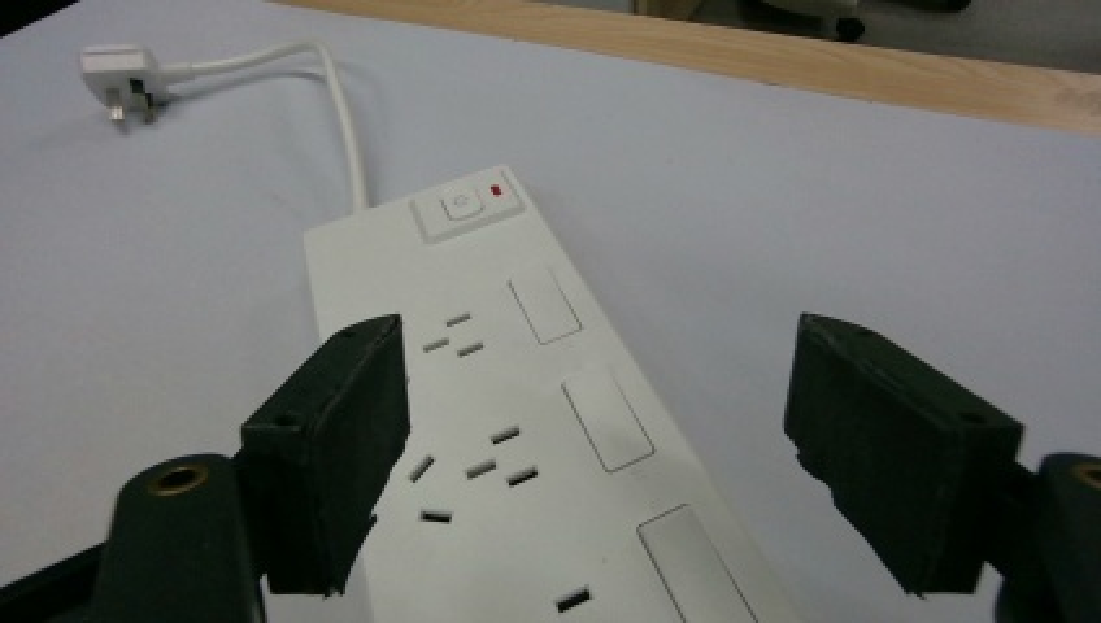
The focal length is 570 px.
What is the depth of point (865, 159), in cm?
24.2
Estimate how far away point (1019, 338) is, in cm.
17.9
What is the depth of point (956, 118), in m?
0.25
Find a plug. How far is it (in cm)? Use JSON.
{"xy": [123, 76], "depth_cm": 30.9}
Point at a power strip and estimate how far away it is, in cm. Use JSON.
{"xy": [556, 520], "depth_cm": 13.3}
